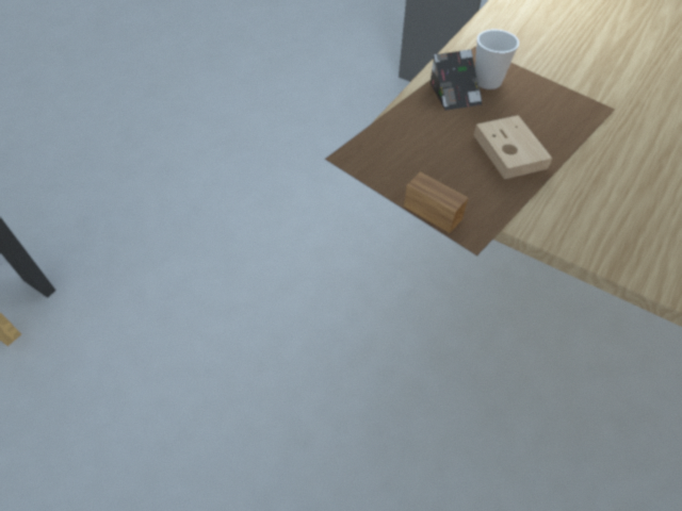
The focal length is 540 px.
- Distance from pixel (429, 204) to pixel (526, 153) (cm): 22.5
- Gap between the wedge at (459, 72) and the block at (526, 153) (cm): 7.7
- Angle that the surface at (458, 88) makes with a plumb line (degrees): 54
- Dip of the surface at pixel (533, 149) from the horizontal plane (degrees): 0
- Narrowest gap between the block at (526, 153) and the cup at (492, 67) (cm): 11.2
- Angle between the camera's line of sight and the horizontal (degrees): 53
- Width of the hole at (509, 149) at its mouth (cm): 2.8
